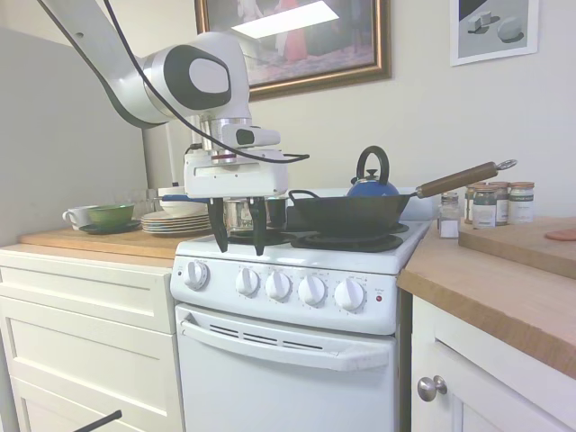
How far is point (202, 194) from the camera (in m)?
0.626
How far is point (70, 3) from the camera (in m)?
0.444
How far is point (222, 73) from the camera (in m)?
0.509
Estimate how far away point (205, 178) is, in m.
0.615
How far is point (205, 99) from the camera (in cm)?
49.1
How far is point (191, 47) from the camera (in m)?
0.478
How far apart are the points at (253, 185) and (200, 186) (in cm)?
11.4
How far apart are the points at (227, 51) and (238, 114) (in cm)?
9.3
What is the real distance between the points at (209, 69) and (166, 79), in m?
0.061
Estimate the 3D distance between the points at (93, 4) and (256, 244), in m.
0.406
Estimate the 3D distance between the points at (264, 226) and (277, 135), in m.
0.151
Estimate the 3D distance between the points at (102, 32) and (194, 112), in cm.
16.4
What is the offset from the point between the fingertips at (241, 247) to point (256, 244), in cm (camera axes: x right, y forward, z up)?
2.8, -3.1, 0.9
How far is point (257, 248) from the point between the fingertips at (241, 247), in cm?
4.4
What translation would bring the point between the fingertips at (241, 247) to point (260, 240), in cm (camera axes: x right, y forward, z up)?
3.5, -2.8, 1.5
